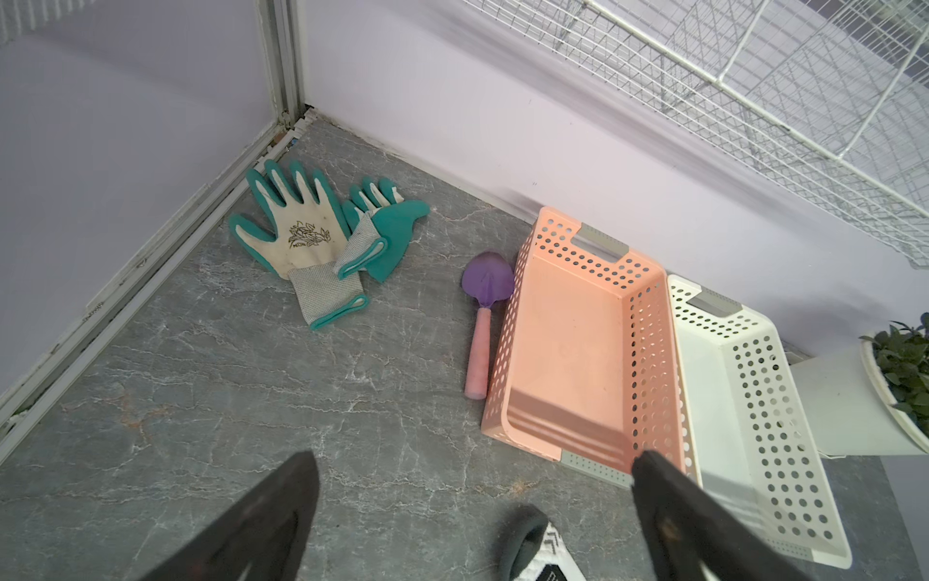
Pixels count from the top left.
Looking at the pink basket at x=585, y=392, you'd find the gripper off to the left in this shot.
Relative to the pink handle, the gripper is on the left.
